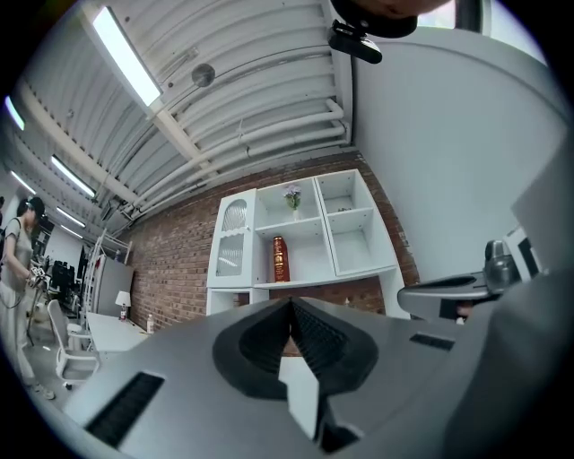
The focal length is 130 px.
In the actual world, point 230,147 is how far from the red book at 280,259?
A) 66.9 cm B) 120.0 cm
B
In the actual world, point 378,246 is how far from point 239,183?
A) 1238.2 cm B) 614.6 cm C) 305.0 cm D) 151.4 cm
D
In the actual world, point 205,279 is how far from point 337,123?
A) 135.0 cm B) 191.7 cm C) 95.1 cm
B
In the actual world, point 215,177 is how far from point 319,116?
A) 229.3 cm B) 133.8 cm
B
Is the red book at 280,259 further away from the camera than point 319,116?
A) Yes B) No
B
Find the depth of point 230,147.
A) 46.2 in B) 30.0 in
A
